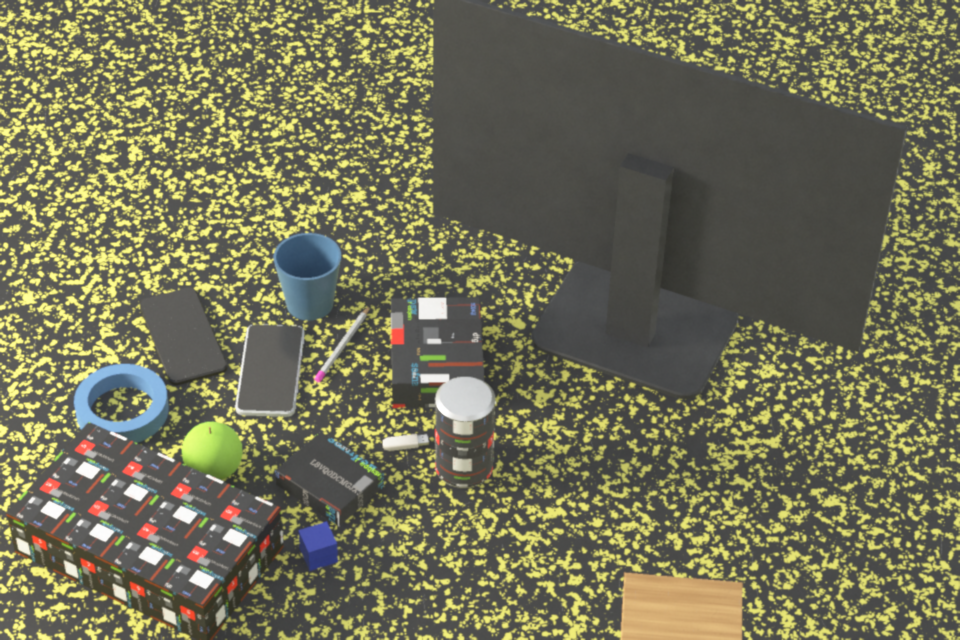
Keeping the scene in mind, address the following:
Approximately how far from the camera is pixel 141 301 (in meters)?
2.59

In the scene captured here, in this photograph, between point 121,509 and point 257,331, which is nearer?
point 121,509

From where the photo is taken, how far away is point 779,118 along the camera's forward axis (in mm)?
2266

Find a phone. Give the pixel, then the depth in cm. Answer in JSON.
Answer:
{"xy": [270, 370], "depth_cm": 251.7}

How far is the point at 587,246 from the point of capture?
2520 millimetres

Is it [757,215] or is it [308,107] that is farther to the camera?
[308,107]

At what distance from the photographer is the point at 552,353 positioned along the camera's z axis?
2548mm

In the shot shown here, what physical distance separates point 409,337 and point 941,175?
0.78 metres

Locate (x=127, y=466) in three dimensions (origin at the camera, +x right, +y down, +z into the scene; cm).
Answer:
(-38.7, 16.1, 232.8)

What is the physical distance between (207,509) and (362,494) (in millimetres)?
183

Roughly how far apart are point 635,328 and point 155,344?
0.58 m

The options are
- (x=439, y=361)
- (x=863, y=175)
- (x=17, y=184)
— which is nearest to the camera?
(x=863, y=175)

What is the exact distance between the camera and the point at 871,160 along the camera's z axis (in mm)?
2251

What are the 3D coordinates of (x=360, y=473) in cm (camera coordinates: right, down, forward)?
(-13.4, 17.3, 238.5)

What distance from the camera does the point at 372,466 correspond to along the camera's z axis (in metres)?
2.39

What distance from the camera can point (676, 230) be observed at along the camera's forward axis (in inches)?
96.07

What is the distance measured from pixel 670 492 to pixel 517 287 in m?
0.37

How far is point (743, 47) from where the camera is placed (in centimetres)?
297.6
